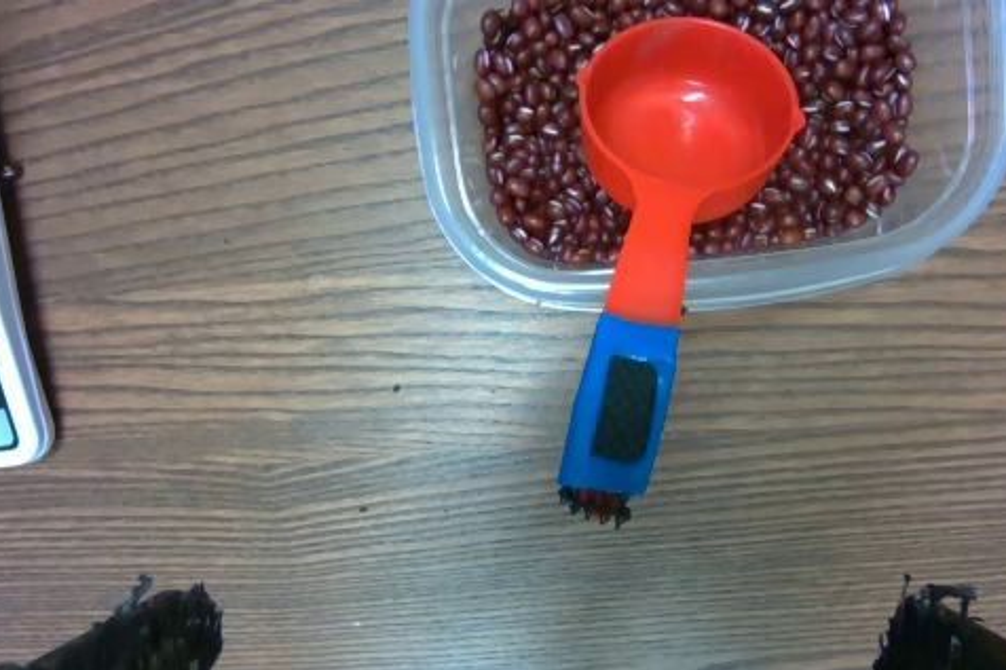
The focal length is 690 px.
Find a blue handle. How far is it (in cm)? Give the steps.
Location: (635, 347)
Edge pixels: (603, 489), (639, 324)
Span in the image = sqrt((639 - 603)^2 + (489 - 324)^2) = 169 px
Physical span ≈ 4.3 cm
Distance = focal length * physical span / span in the image = 690 * 4.3 / 169 = 17.6 cm
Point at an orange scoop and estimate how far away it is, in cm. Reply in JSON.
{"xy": [692, 113], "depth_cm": 22.5}
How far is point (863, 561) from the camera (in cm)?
26.5
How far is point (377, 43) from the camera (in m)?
0.26
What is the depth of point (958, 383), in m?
0.26
